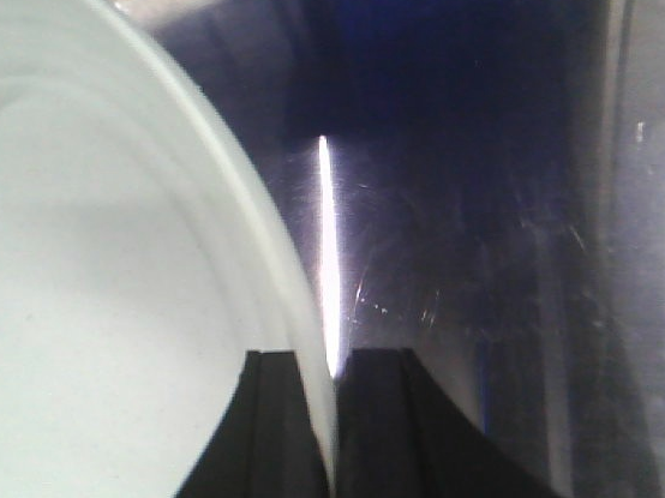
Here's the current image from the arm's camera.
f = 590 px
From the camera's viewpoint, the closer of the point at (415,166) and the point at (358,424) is the point at (358,424).
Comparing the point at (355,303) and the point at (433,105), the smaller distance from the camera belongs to the point at (355,303).
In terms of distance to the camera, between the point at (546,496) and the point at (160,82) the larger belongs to the point at (160,82).
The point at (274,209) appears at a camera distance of 0.112 meters.
